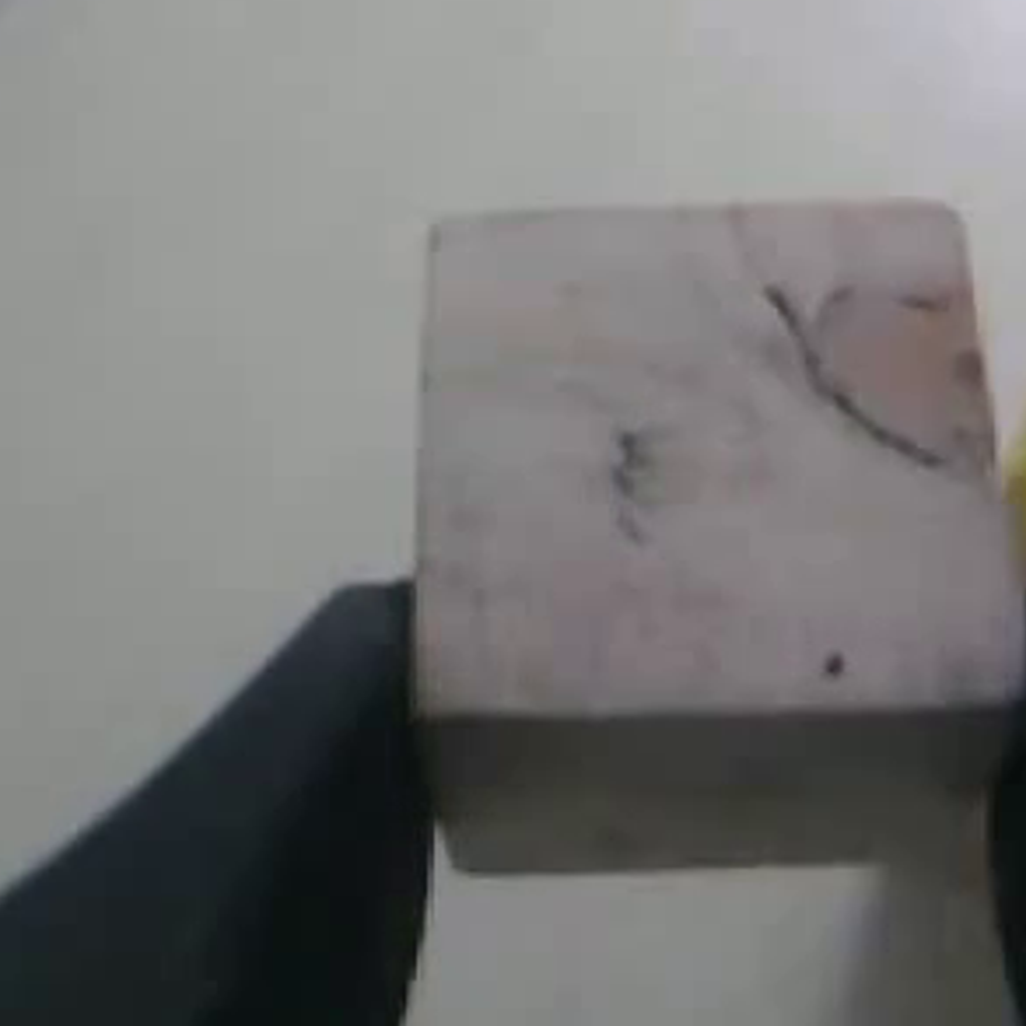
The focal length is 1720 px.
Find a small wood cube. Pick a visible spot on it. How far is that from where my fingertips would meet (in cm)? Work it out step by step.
Where the fingertips would meet: at (739, 719), depth ~ 12.0 cm
Small wood cube: at (726, 583), depth ~ 10.8 cm
Forward = object depth - fingertip depth = 10.8 - 12.0 = -1.2 cm
Right of the fingertips ~ -0.1 cm
Down from the fingertips ~ -1.2 cm
Straight-line distance = sqrt(forward**2 + right**2 + down**2) = sqrt((-1.2)**2 + (-0.1)**2 + (-1.2)**2) = 1.7 cm
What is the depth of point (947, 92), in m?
0.492
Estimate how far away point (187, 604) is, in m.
0.397
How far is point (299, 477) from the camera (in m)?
0.418
